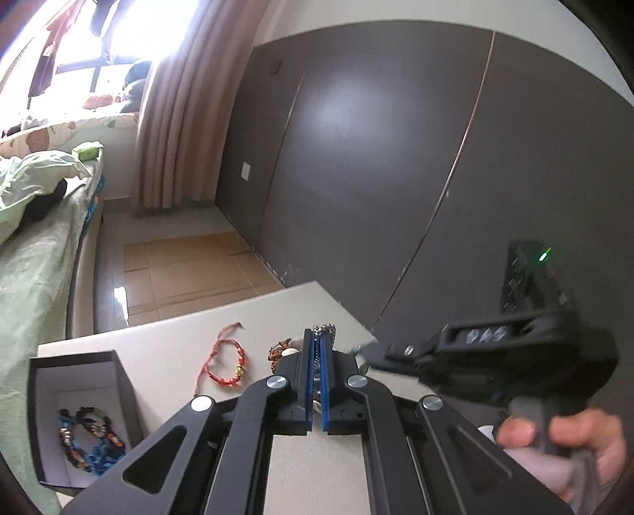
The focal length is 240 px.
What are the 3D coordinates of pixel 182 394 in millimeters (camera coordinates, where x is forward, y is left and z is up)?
(188, 131, -120)

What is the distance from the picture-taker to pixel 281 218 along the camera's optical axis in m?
1.041

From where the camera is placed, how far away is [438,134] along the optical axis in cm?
50.0

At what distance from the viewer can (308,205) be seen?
90.1cm

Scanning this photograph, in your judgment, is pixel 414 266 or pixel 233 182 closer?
pixel 414 266

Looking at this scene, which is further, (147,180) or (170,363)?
(147,180)

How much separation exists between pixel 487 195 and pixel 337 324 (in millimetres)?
460

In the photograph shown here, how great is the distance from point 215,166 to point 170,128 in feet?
1.392

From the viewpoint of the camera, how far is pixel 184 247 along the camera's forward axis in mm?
1121

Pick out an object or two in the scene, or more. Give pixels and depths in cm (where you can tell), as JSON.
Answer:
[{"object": "cream-white desk", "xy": [178, 337], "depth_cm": 24.0}, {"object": "dark metallic beaded chain", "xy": [327, 329]}, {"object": "pale round bead", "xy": [291, 352]}]

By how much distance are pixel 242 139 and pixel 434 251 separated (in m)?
1.187

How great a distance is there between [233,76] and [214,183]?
745 mm

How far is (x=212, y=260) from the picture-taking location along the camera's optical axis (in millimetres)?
1105

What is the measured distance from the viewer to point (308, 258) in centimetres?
95.6

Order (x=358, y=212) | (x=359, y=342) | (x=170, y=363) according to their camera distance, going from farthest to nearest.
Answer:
1. (x=358, y=212)
2. (x=359, y=342)
3. (x=170, y=363)

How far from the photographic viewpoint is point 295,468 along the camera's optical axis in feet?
0.535

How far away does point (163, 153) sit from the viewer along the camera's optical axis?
42.50 inches

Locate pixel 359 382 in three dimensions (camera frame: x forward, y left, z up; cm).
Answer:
(7.6, -1.5, -3.8)
